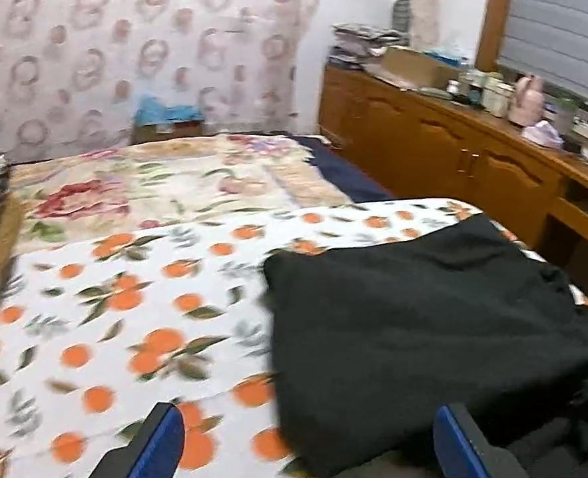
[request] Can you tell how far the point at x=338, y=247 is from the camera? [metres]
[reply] 0.381 m
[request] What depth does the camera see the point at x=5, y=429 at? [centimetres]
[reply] 18.2 cm
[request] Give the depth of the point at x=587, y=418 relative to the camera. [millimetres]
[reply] 183 mm
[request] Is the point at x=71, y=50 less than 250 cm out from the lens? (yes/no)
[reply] yes
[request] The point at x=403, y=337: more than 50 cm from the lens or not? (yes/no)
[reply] no
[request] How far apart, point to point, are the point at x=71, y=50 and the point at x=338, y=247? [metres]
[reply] 1.858 m
